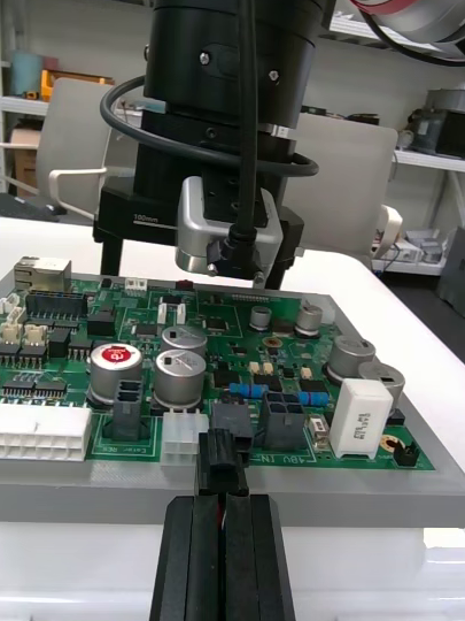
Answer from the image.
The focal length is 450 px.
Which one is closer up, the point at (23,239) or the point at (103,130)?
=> point at (23,239)
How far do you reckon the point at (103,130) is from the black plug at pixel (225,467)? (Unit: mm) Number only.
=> 1740
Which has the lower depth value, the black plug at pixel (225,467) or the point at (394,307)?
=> black plug at pixel (225,467)
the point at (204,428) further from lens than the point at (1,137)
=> No.
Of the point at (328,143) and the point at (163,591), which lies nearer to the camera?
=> point at (163,591)
